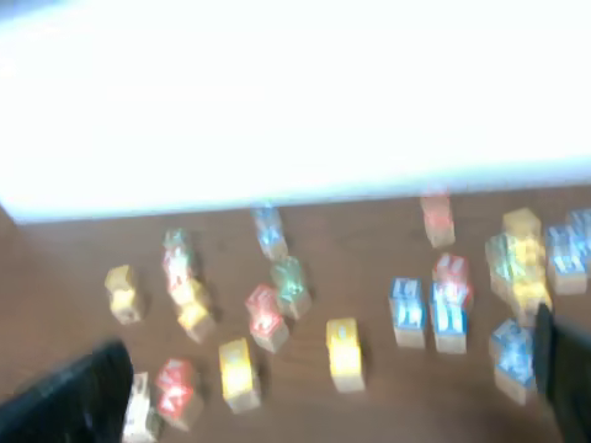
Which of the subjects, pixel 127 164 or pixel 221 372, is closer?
pixel 221 372

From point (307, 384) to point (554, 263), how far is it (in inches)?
11.43

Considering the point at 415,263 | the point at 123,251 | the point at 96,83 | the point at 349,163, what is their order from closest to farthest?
the point at 415,263 → the point at 349,163 → the point at 96,83 → the point at 123,251

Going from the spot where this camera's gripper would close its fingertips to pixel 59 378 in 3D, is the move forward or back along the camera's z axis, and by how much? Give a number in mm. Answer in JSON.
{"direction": "back", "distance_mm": 20}

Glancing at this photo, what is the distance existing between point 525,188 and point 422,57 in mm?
242

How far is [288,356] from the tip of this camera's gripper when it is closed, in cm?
37.0

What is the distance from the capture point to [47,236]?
86.4 cm

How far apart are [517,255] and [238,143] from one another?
1.451 ft

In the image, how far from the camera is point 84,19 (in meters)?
0.60

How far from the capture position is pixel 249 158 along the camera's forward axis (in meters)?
0.67

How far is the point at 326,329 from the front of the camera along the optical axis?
45.6cm

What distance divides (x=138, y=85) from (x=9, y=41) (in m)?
0.22

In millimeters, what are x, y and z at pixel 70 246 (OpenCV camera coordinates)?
(-431, 49, 801)

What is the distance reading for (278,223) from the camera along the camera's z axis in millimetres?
656

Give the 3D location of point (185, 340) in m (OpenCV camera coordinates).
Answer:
(-0.137, 0.149, 0.511)

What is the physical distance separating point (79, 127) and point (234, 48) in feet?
1.15

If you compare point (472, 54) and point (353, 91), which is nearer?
point (472, 54)

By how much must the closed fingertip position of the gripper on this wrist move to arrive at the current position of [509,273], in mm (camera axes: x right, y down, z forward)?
(222, 22, 316)

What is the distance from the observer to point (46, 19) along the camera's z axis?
62.2cm

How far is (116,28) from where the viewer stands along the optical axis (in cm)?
59.7

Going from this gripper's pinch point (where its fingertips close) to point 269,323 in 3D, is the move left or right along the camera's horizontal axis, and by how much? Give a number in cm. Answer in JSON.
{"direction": "left", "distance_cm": 3.6}

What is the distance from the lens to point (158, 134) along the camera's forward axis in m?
0.69

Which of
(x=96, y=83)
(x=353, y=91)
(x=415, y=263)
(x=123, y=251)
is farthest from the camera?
(x=123, y=251)

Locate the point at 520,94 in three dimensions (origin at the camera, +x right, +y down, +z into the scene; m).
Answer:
(0.289, -0.164, 0.489)

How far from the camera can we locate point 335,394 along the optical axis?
393 millimetres

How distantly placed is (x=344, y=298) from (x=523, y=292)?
0.660 feet
